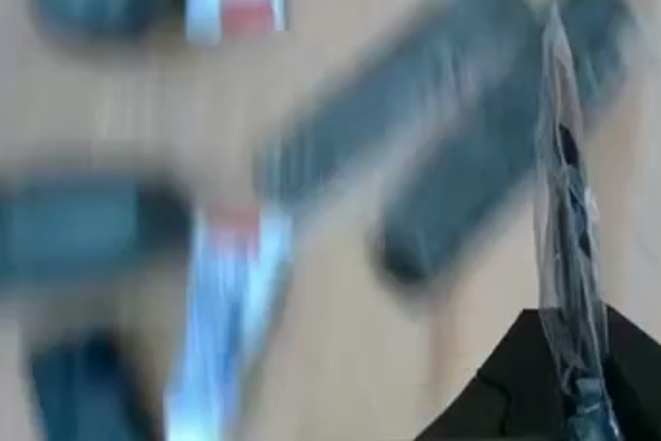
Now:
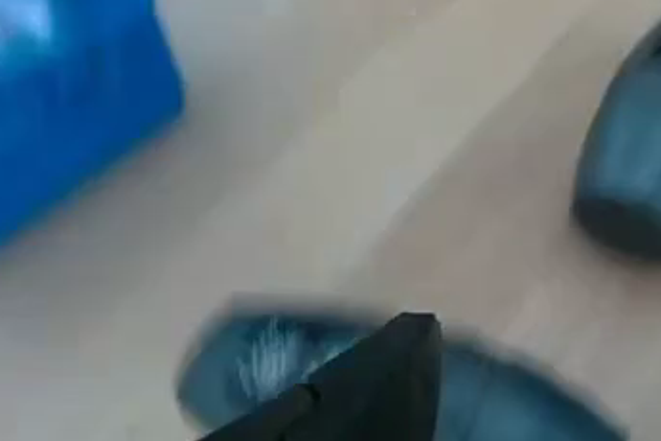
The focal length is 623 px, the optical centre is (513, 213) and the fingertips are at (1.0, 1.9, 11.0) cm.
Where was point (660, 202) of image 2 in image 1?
[101, 4]
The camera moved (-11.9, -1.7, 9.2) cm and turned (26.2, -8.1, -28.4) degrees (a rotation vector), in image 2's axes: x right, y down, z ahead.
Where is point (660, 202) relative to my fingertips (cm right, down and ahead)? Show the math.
Match in image 1: (101, 4)
Lens distortion: small
With the camera's turn undone = (101, 4) rotated by (-26.2, 8.1, 28.4) degrees = (306, 166)
Parallax in x = 306 - 660 = -354 px
Pixels from centre = 306 - 513 = -207 px
Depth = (focal length * move right - pixels from centre * move ahead) / parallax = (623 * (-11.9) - (-207) * 9.2) / (-354) = (-7413.7 - (-1904.4)) / (-354) = -5509.3 / (-354) = 15.6 cm
Right of the camera = (x - centre x) * depth / focal length = (660 - 513) * 15.6 / 623 = 3.7 cm
Down from the camera = (y - centre y) * depth / focal length = (202 - 213) * 15.6 / 623 = -0.3 cm
Offset = (right, down, depth) - fingertips = (3.7, -0.3, 15.6) - (1.0, 1.9, 11.0) = (2.7, -2.2, 4.6) cm
Between the fingers? no
